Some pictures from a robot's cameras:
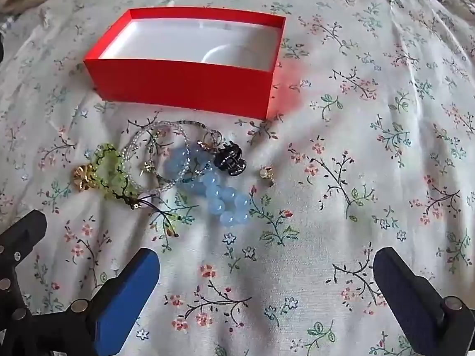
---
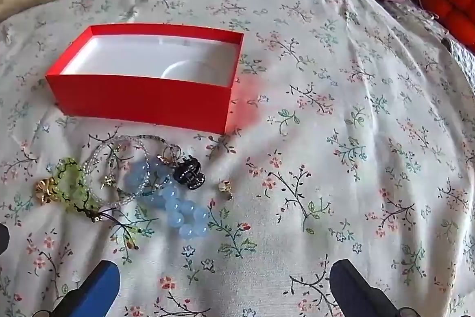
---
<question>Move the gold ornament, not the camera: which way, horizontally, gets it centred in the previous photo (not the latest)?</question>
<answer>right</answer>
